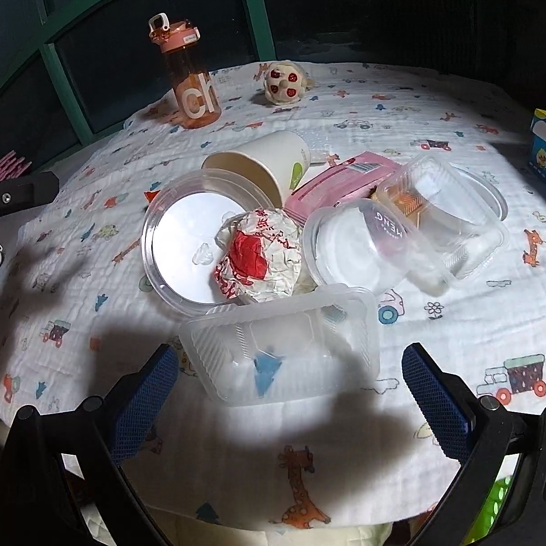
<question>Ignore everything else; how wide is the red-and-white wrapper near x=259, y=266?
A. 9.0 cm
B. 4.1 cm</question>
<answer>B</answer>
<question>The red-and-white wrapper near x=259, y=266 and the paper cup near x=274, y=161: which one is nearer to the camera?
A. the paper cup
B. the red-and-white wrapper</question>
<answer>B</answer>
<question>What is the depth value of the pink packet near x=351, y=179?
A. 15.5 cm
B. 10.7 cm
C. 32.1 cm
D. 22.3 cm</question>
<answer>D</answer>
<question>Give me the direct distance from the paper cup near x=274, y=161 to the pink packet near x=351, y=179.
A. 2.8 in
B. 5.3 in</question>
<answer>A</answer>
